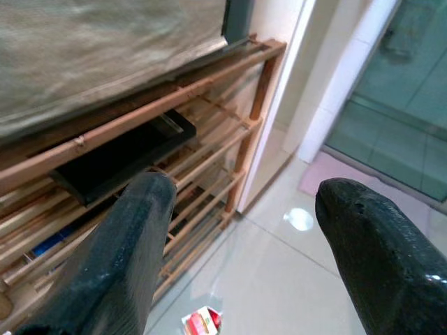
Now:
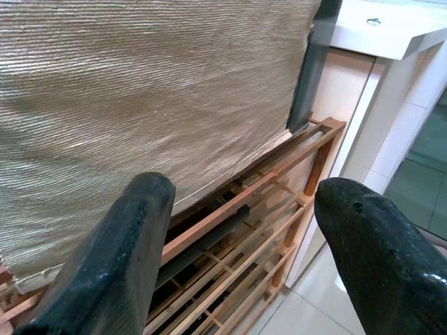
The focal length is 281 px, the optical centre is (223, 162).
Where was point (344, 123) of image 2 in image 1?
[285, 44]
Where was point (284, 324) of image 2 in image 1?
[236, 244]
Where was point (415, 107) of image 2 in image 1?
[359, 42]
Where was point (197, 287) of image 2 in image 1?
hidden
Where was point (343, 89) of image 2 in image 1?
[285, 9]
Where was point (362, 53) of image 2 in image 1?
out of view
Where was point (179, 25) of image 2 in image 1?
out of view
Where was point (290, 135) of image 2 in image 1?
[226, 44]
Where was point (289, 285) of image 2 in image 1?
[241, 211]
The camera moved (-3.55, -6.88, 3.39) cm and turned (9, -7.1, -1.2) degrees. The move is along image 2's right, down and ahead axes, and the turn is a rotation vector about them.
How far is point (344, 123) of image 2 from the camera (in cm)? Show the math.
In image 1: (285, 44)
Lens distortion: small
Corrected for the turn = (285, 44) rotated by (-9, 7.1, 1.2) degrees = (321, 92)
Disparity in y = 92 - 123 = -31 px
Pixels from centre = 92 - 162 = -70 px
Depth = (focal length · move down - pixels from centre · move ahead) / disparity = (281 · (-6.88) - (-70) · 3.39) / (-31) = (-1933.28 - (-237.3)) / (-31) = -1695.98 / (-31) = 54.7 cm
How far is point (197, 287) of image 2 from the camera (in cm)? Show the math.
In image 1: hidden, so can't triangulate
Depth by eye ≈ 42.7 cm
